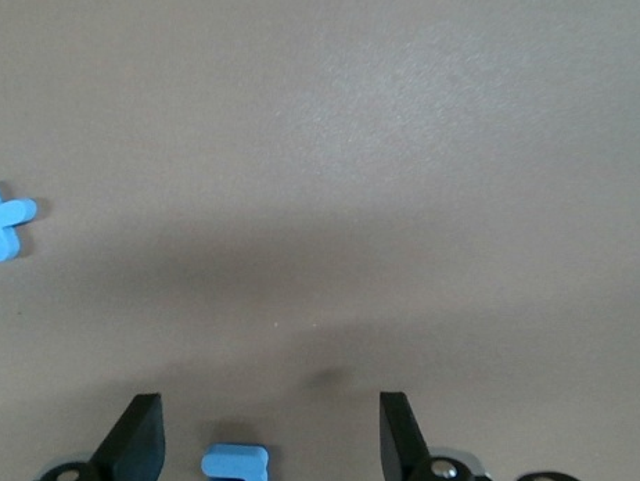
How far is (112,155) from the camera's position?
0.192 meters

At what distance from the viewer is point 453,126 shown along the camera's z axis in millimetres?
192

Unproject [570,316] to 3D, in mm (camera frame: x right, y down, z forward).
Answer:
(92, 28, 199)

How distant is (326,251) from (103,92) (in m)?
0.099

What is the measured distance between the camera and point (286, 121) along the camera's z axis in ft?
0.627

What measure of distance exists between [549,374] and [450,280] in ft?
0.168

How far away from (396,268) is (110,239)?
0.347 ft

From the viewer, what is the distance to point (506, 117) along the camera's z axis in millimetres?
192

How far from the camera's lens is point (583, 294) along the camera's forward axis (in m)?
0.198

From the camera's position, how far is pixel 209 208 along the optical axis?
0.194m

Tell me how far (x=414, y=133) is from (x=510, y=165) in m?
0.036

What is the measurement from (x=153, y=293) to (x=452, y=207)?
11.4cm

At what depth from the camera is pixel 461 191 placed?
194 millimetres

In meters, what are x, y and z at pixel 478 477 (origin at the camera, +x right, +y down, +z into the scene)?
(0.034, 0.051, 0.117)

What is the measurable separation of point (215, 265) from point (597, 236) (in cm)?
13.9

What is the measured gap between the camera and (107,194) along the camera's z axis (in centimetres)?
19.3

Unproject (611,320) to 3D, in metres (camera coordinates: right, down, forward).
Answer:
(0.107, 0.029, 0.199)

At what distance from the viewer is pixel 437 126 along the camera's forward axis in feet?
0.629
